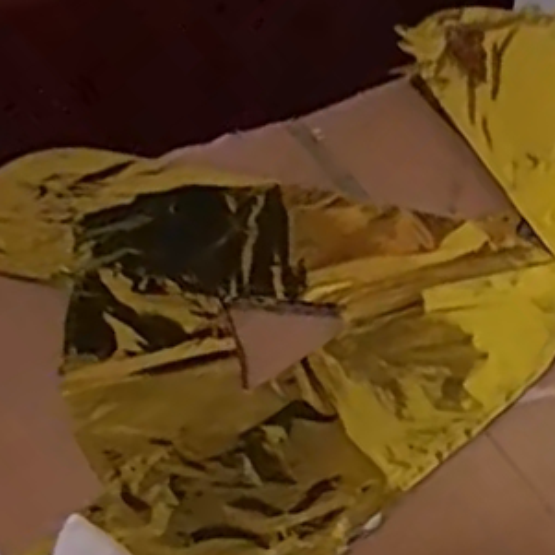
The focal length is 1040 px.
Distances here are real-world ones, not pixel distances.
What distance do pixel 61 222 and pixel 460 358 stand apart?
0.910ft

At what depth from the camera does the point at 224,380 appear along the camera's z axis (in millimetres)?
577

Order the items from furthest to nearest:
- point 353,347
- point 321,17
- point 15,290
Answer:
1. point 321,17
2. point 15,290
3. point 353,347

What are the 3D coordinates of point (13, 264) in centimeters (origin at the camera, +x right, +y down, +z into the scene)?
(-16.1, -0.7, 65.9)

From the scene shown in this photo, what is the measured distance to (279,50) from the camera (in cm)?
117.8

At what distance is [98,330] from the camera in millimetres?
632

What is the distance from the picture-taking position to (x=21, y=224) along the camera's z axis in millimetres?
700

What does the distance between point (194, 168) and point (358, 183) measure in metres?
0.109

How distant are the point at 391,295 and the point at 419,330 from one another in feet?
0.104

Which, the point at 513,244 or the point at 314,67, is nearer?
the point at 513,244

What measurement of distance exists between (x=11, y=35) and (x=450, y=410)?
26.49 inches

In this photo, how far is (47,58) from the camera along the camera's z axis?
1084mm

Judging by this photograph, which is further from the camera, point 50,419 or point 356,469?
point 50,419

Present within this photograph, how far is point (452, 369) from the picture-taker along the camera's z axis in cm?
56.6

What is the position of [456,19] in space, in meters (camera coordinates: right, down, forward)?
(0.138, -0.196, 0.825)

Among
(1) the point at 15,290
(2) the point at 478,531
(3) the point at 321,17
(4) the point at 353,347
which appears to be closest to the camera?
(2) the point at 478,531

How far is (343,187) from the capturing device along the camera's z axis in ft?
2.314

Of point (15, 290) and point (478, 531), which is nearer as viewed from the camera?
point (478, 531)

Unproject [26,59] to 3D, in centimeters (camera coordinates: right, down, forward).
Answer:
(-24.4, -20.9, 107.6)

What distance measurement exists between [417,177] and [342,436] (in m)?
0.217

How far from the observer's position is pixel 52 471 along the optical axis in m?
0.588

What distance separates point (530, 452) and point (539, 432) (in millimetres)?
14

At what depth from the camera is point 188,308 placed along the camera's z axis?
0.628 metres
